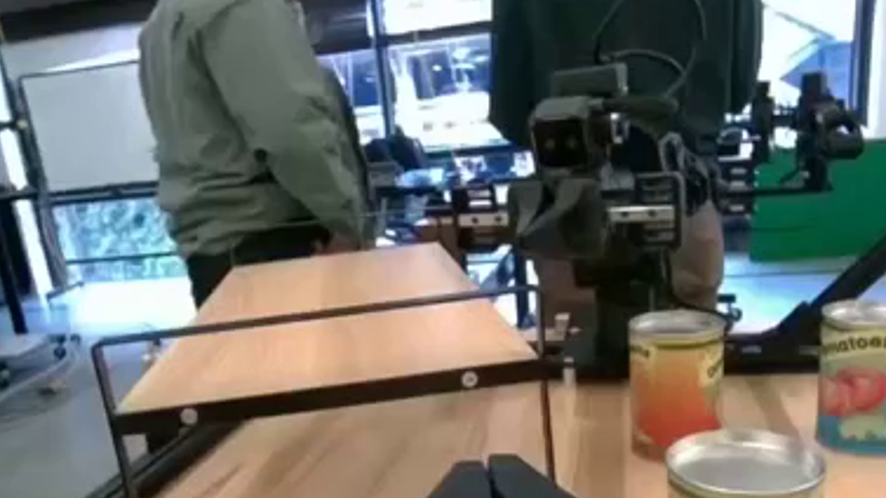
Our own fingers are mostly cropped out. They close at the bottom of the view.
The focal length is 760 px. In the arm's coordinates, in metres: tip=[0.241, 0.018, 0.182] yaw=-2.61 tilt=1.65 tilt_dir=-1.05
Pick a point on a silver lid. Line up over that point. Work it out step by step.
Silver lid: at (741, 466)
Where the gripper would land: below the image
Offset right in the image ≈ 0.132 m
Offset up in the image ≈ 0.222 m
Image right, in the arm's axes = (cos(yaw), sin(yaw)) = (cos(-2.61), sin(-2.61)) = (-0.862, -0.507)
Image up, in the arm's axes = (-sin(yaw), cos(yaw)) = (0.507, -0.862)
Move = offset right × image right + offset up × image up = 0.132 × (-0.862, -0.507) + 0.222 × (0.507, -0.862) = (-0.001, -0.258) m
Goal = tip + move = (0.241, 0.018) + (-0.001, -0.258) = (0.240, -0.240) m
Distance to move = √((-0.001)² + (-0.258)²) = 0.258 m
Lined up to begin with (within 0.02 m)? 0.258 ≥ 0.02, so no
